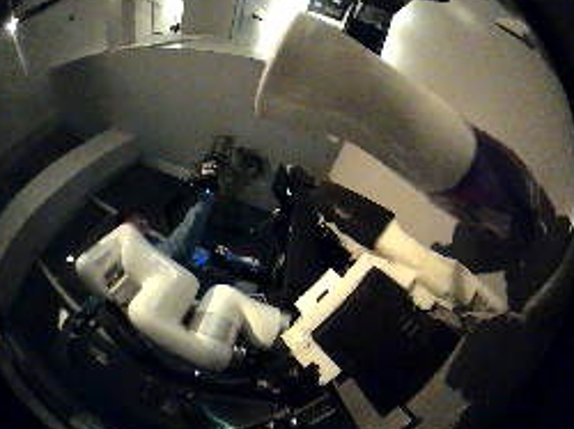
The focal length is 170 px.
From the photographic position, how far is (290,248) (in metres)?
0.573

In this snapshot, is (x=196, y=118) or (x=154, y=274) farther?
(x=196, y=118)

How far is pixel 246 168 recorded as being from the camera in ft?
6.960

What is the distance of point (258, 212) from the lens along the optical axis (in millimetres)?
2584

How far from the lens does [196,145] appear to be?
6.563ft

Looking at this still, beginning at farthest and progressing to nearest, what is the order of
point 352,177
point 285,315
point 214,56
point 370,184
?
point 214,56 > point 352,177 > point 370,184 > point 285,315

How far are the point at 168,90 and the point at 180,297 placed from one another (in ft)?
7.796

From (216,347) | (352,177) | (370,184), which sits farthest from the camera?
(352,177)

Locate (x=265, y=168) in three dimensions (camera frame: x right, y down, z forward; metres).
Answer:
(-0.269, -0.578, 2.119)

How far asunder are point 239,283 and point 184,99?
6.821ft

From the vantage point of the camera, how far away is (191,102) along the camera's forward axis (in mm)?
1575

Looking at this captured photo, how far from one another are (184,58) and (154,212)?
1.969 meters

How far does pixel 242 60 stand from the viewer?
4.071 ft

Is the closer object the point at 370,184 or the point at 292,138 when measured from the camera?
the point at 370,184

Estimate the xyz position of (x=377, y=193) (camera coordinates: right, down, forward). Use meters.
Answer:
(0.221, -0.047, 0.398)

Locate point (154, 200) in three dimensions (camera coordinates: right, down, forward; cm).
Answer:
(-187.7, -16.8, 204.9)

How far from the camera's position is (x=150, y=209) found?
76.26 inches

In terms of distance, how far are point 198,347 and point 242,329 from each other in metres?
0.104

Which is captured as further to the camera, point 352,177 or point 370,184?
point 352,177

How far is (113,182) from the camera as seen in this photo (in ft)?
6.241

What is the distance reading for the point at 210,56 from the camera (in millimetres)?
1203

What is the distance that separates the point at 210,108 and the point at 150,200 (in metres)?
1.547

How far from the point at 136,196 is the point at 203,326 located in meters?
2.697
